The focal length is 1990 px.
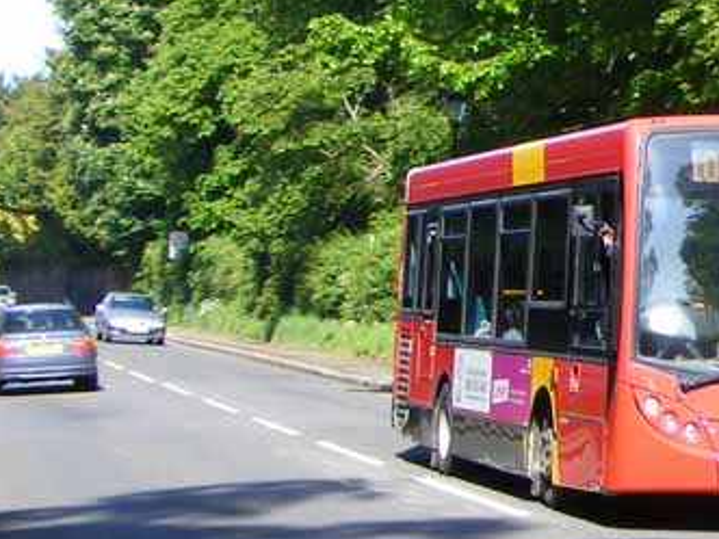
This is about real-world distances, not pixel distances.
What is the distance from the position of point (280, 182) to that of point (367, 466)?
102 ft

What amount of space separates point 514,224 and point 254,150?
113 ft

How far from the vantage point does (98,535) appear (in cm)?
1396

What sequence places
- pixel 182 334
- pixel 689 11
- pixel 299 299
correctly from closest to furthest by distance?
pixel 689 11 < pixel 299 299 < pixel 182 334

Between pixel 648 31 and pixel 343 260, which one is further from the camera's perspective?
pixel 343 260

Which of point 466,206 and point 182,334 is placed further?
point 182,334

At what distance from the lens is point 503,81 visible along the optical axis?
3032 centimetres

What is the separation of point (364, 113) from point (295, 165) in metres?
2.10

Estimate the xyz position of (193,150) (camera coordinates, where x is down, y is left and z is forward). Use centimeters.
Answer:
(-381, 529, 6379)

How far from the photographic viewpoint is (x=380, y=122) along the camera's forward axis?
151 ft

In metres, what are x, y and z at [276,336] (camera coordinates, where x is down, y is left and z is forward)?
(1.86, 2.32, 55.57)

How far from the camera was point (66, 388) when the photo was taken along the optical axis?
34.9 meters

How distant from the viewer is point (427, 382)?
1907 cm

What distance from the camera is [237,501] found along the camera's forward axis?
16032mm

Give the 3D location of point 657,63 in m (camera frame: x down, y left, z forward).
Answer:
(-3.01, -4.35, 28.97)

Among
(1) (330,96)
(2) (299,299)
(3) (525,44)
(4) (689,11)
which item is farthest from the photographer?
(2) (299,299)

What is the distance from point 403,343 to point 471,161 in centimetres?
276

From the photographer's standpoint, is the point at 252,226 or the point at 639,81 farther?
the point at 252,226

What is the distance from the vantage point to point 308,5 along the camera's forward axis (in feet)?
154

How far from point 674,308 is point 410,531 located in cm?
239

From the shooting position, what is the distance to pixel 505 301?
16573 millimetres

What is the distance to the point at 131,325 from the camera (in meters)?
58.7

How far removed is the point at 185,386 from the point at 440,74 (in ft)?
25.6
